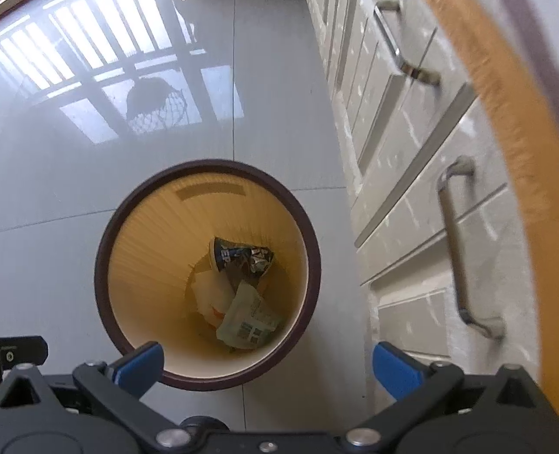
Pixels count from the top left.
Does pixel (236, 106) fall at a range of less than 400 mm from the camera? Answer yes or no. No.
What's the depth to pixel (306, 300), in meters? About 0.307 m.
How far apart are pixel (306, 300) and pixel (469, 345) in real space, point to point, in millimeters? About 166 mm.
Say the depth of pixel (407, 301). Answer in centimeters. About 28.8 cm.
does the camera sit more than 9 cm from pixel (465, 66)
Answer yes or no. Yes.
